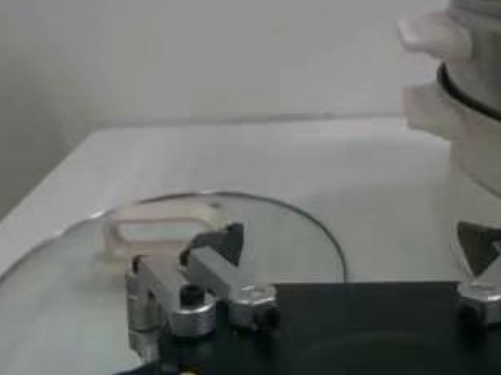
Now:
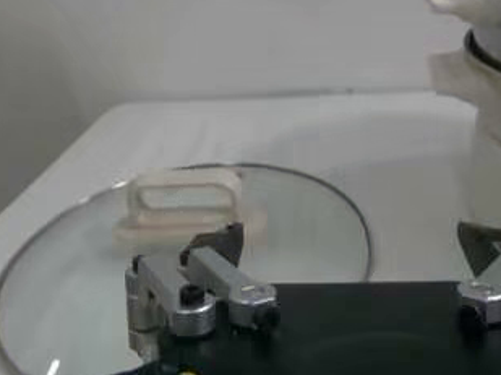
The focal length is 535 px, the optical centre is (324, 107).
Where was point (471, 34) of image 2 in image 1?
[443, 68]
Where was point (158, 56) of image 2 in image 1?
[137, 81]
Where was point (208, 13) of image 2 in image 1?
[187, 40]
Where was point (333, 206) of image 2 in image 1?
[310, 236]
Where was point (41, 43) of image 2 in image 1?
[18, 68]
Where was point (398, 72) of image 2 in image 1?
[376, 97]
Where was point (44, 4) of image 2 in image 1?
[22, 30]
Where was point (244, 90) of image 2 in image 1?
[223, 115]
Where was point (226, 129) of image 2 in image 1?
[205, 156]
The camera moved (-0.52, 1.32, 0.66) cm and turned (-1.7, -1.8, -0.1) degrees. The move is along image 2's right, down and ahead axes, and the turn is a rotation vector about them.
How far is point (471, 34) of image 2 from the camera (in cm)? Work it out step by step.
In image 1: (443, 68)
Lens distortion: small
Corrected for the turn = (443, 68) rotated by (1.7, 1.8, 0.1) degrees = (461, 52)
Parallax in y = 52 - 34 = 18 px
Pixels from centre = 52 - 107 = -55 px
Depth = (focal length × move down - pixels from centre × move ahead) / parallax = (535 × 1.32 - (-55) × 0.66) / 18 = (706.2 - (-36.3)) / 18 = 742.5 / 18 = 41.2 cm
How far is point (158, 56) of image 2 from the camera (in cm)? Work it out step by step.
In image 1: (137, 81)
Lens distortion: small
Corrected for the turn = (137, 81) rotated by (1.7, 1.8, 0.1) degrees = (155, 65)
Parallax in y = 65 - 56 = 9 px, too small to triangulate
Depth ≈ 73.7 cm
